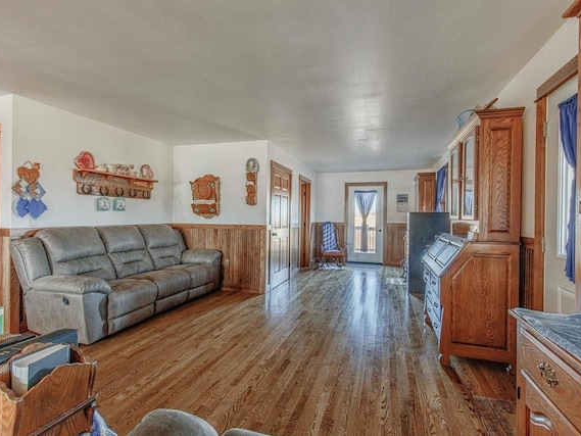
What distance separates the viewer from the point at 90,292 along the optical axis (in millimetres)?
2901

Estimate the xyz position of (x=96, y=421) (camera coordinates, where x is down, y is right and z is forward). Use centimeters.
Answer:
(48, -46, 73)

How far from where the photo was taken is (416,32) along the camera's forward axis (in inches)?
76.6

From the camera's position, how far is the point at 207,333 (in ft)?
10.3

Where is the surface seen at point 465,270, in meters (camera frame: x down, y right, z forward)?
(0.42, 1.41, 2.40)

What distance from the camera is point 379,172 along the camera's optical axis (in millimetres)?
7743

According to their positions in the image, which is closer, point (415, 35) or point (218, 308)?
point (415, 35)

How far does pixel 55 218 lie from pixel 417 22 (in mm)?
4112

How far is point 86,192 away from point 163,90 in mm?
1902

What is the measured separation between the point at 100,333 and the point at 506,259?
12.1ft

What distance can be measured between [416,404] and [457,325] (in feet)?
2.66

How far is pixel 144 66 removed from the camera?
8.20 ft

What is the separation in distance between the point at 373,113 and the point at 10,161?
3934 mm

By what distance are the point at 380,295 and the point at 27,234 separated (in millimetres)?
4561

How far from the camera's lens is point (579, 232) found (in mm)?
1210

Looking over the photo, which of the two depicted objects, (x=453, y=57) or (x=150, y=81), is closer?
(x=453, y=57)

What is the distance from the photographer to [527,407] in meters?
1.18

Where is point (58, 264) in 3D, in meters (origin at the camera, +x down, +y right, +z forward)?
(0.49, -2.43, 3.22)

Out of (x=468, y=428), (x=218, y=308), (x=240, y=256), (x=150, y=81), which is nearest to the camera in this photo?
(x=468, y=428)

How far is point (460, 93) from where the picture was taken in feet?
9.52

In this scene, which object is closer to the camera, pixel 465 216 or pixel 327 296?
pixel 465 216

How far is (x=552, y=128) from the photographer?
2.06 meters

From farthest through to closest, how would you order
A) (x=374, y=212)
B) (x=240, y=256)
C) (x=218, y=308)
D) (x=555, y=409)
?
(x=374, y=212) > (x=240, y=256) > (x=218, y=308) > (x=555, y=409)
